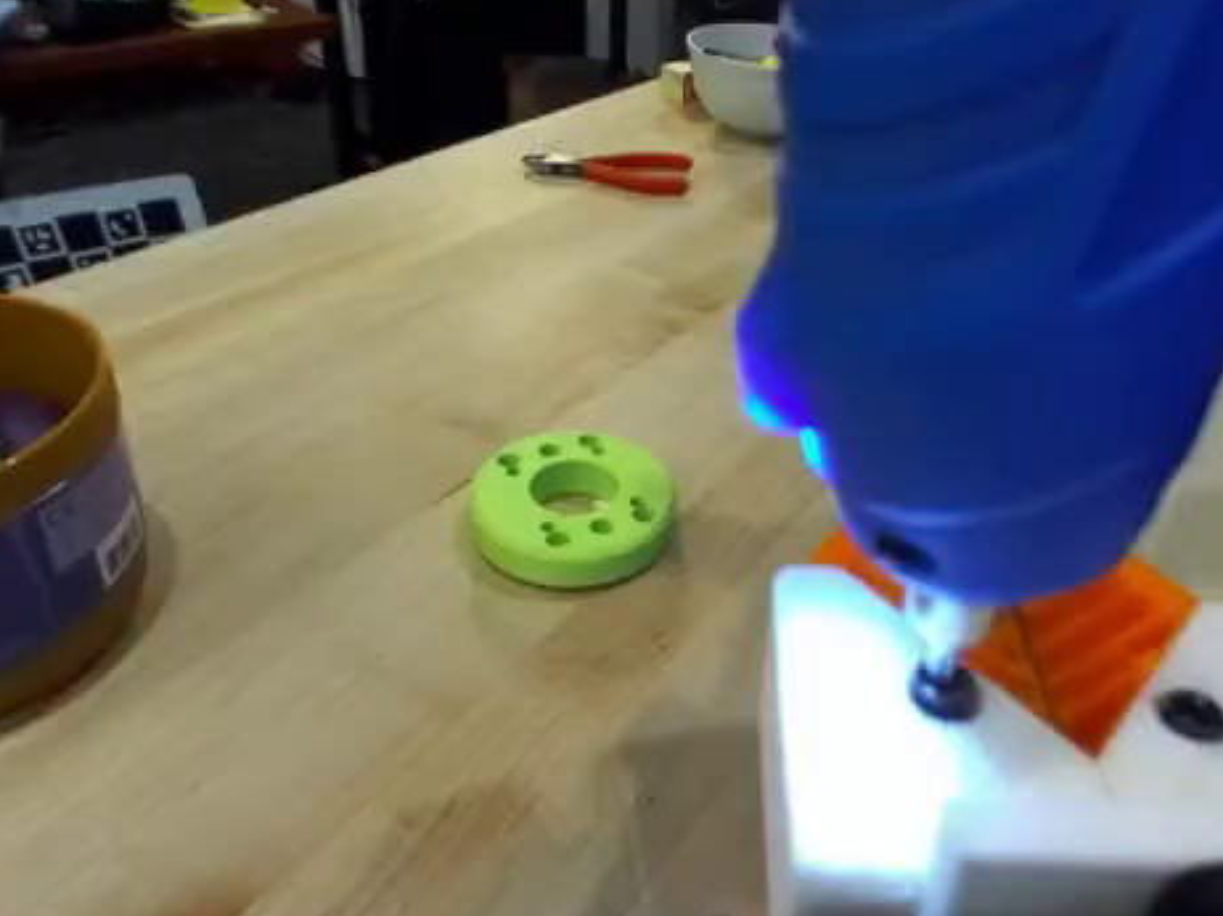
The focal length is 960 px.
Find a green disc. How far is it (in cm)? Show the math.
Pixel: (573, 496)
Edges: (469, 509), (673, 509)
Apparent span = 673 - 469 = 204 px
True span ≈ 8.5 cm
Distance from the camera = focal length × true span / apparent span = 960 × 8.5 / 204 = 40.0 cm
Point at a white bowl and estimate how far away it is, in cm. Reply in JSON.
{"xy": [731, 80], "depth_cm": 83.0}
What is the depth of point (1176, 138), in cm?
6.9
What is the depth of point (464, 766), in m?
0.33
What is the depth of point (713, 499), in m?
0.45
